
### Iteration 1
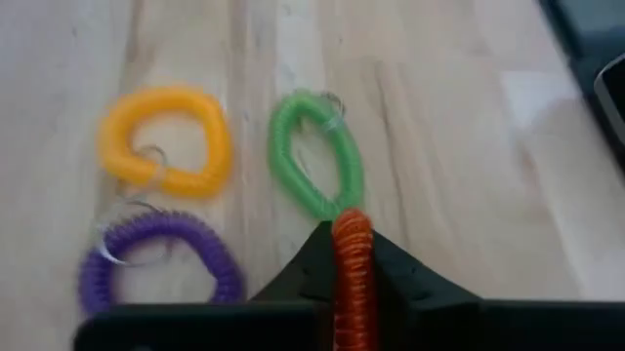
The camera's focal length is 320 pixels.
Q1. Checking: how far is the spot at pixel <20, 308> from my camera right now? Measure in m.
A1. About 0.105 m


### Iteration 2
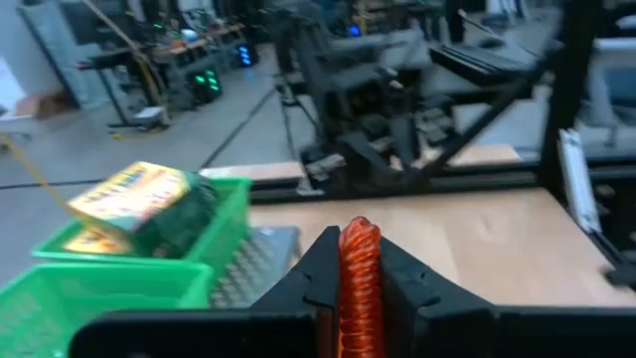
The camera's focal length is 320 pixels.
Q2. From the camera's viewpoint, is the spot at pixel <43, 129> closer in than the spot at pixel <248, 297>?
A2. No

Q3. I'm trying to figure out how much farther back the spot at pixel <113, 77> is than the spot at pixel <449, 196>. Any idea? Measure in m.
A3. About 3.768 m


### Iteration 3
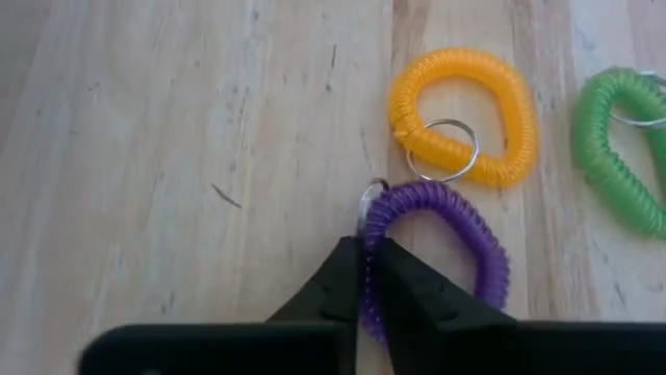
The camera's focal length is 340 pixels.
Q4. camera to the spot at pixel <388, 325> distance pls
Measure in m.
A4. About 0.089 m

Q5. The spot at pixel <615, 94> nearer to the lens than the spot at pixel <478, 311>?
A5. No

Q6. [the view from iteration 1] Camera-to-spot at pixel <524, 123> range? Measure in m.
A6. About 0.157 m

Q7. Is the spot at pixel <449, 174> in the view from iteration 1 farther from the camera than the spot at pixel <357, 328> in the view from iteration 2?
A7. Yes

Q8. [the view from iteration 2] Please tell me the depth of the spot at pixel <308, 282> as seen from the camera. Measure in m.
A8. About 0.067 m

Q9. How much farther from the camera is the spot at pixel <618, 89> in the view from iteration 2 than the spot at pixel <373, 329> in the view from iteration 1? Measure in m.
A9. 1.608 m

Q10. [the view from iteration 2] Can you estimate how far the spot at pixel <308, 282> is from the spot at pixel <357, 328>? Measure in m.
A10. About 0.024 m

